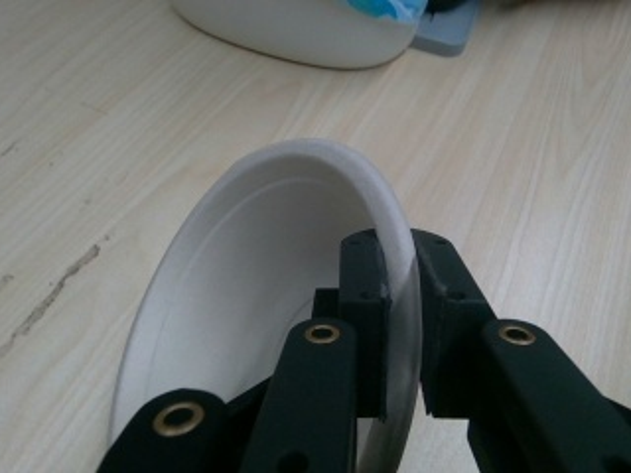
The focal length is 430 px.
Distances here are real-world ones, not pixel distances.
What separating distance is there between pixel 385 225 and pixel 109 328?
5.86 inches

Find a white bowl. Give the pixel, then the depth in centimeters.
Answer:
[251, 296], 17.9 centimeters

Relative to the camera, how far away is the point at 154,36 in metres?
0.29

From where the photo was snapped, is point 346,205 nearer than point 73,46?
Yes

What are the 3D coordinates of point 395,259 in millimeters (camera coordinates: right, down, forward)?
(18, 5, 92)

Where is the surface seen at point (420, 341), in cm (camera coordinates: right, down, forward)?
(2.1, 2.1, 8.4)

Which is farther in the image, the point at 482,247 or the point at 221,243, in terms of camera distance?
the point at 482,247

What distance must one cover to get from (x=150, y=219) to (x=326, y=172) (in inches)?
4.52

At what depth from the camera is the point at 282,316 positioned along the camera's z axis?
181 millimetres

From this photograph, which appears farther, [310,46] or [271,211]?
[310,46]

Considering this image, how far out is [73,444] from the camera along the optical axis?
172 millimetres

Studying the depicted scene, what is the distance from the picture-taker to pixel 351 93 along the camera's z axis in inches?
10.35

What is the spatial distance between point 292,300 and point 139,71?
18.6 cm

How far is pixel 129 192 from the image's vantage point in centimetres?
22.9

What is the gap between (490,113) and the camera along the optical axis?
10.02 inches

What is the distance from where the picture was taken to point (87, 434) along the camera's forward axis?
17.4 cm

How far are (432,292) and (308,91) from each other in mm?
210

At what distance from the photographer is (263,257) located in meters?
0.17
